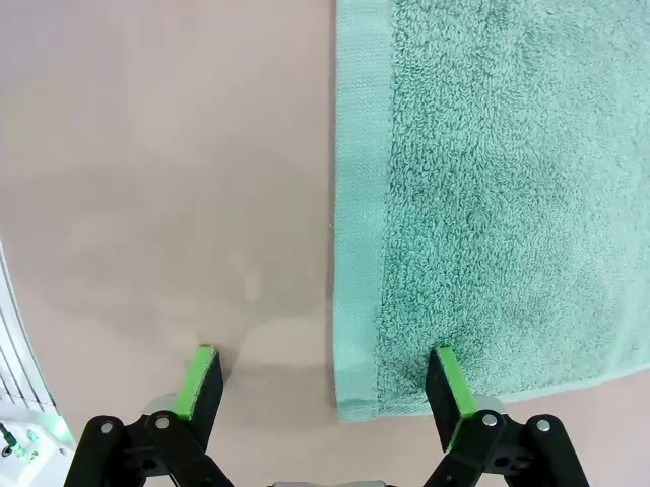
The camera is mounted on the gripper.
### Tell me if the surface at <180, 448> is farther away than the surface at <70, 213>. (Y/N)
N

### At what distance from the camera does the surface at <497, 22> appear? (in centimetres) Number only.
10.0

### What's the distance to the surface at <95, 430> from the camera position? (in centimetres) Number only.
7.9

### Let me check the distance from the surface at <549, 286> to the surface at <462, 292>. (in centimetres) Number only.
4.2

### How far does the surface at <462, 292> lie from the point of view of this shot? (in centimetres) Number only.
13.2

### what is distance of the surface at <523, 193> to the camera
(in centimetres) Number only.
12.0

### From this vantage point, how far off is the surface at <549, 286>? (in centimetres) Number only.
13.3

